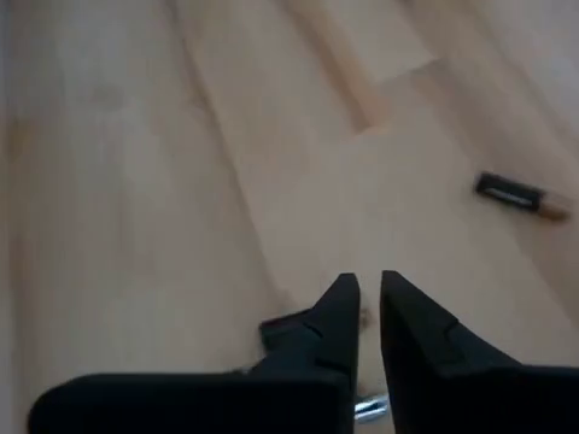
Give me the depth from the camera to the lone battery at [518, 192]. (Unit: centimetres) 17.4
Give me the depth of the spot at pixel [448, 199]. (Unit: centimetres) 18.5
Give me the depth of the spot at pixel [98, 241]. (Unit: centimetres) 22.9
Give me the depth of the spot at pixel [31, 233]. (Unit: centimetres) 24.3
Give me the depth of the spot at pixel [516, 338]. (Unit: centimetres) 15.4
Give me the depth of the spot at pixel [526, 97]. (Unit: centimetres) 19.6
